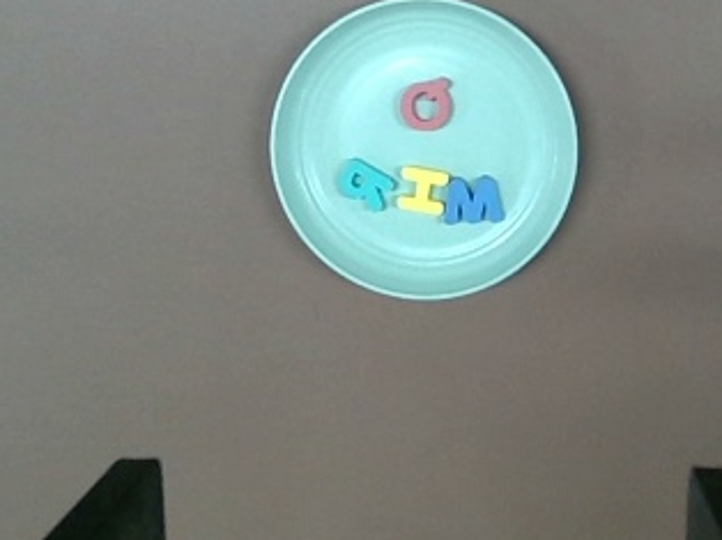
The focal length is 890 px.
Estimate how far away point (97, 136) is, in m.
0.605
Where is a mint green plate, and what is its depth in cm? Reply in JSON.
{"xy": [509, 132], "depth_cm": 59.4}
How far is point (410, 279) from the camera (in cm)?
60.1
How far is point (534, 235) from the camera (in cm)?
59.0
